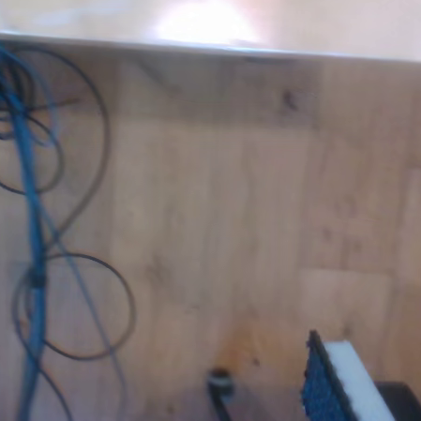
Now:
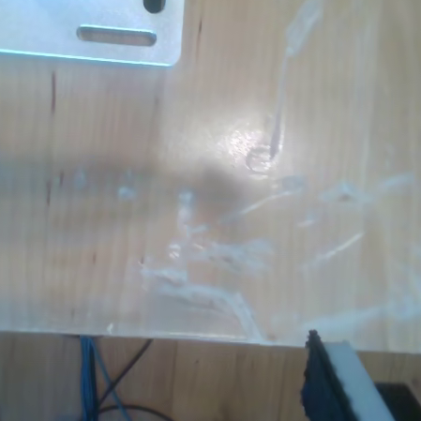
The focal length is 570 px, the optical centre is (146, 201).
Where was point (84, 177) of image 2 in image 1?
out of view
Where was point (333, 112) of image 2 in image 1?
out of view
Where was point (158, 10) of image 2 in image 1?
out of view
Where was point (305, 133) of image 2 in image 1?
out of view
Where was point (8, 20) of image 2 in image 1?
out of view
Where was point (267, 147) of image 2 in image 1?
out of view
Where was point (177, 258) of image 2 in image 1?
out of view
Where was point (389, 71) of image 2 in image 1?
out of view
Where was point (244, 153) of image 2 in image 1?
out of view
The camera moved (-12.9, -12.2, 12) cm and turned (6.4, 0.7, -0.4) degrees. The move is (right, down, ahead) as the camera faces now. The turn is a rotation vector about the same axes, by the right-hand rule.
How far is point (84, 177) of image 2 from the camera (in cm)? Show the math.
Match in image 1: out of view, so can't triangulate
Depth ≈ 23.5 cm
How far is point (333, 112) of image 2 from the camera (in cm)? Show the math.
Match in image 1: out of view, so can't triangulate
Depth ≈ 24.3 cm
